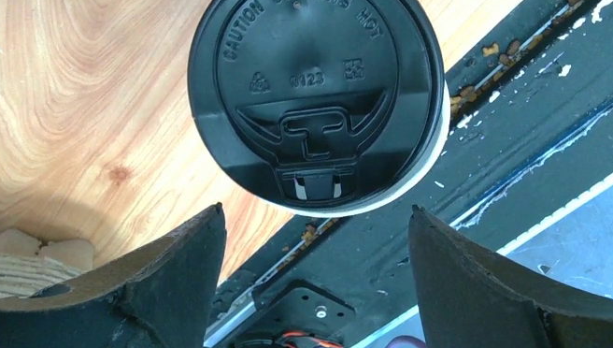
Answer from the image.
In terms of depth, which comes first from the camera: the spot at pixel (269, 87) or the spot at pixel (219, 183)?
the spot at pixel (269, 87)
In terms of depth, which comes first from the camera: the spot at pixel (565, 206) or the spot at pixel (415, 61)?
the spot at pixel (415, 61)
In terms of depth, which comes first from the camera: the spot at pixel (591, 125) or the spot at pixel (467, 205)?
the spot at pixel (591, 125)
Checking: how far is the spot at pixel (285, 107) from my camera right now? No need to be exact. Write numbers in words.
thirteen centimetres
Measure the straight-line distance from the spot at pixel (467, 205) to the spot at pixel (591, 125). No need to be exact. Write numbers in words.
ten centimetres
